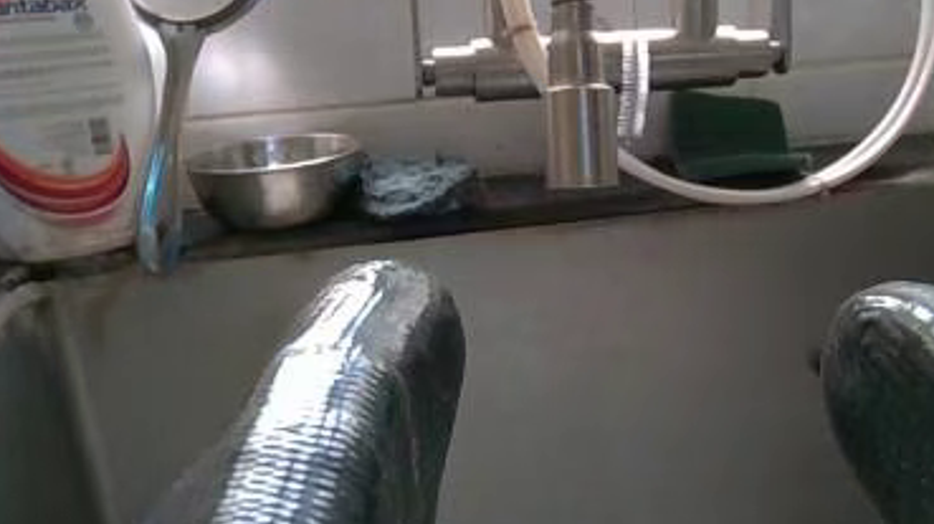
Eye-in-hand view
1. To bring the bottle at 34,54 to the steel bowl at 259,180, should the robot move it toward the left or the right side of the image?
right
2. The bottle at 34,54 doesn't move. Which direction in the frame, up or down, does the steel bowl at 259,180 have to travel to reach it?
up
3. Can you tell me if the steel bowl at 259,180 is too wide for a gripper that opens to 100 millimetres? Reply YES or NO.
NO
